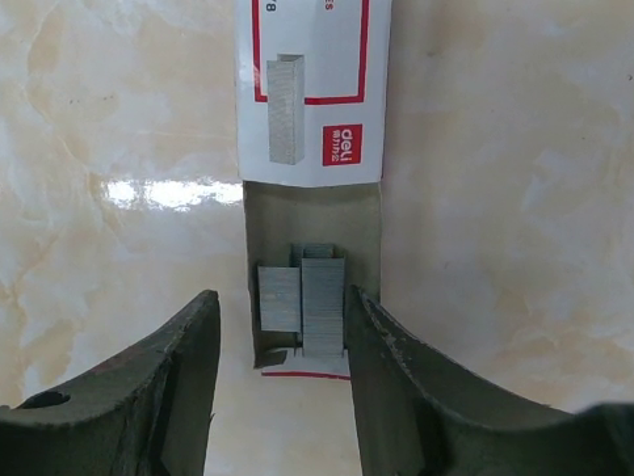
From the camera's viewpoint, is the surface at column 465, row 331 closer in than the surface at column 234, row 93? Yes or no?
no

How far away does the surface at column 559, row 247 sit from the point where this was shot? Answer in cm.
15.0 centimeters

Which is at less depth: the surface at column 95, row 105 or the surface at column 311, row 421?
the surface at column 95, row 105

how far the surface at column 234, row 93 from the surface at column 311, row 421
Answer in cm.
11.2 centimeters

